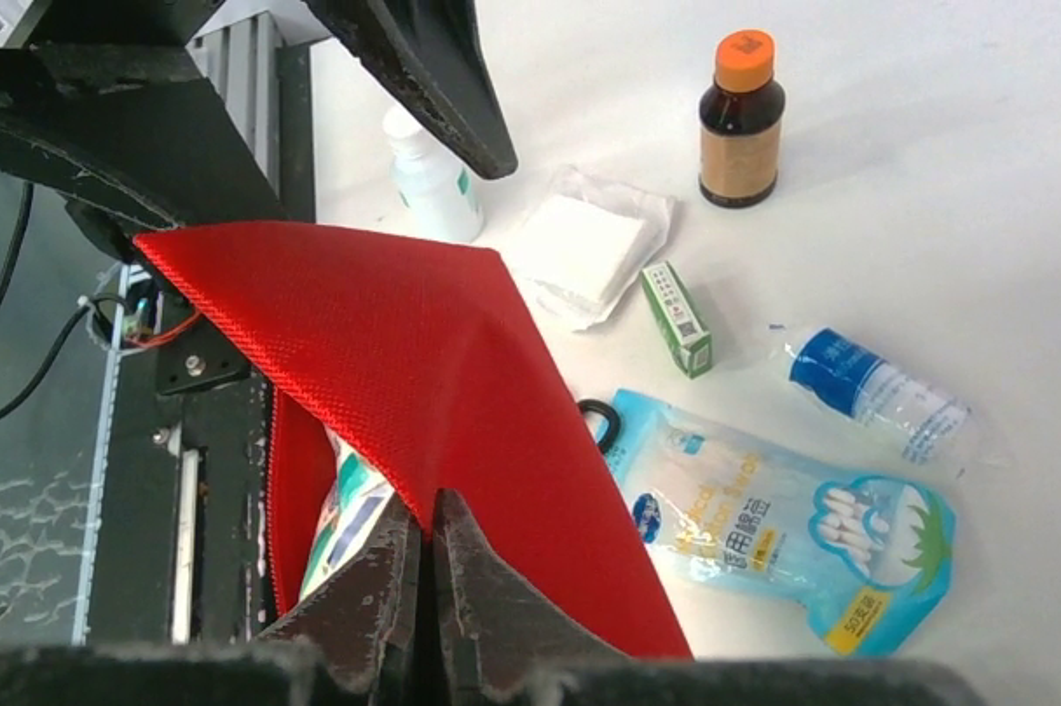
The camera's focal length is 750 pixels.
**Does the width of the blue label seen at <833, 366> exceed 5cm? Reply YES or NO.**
NO.

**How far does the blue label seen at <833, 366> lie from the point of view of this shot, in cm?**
36.1

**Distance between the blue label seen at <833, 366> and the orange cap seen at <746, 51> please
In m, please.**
0.168

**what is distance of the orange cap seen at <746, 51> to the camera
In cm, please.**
38.1

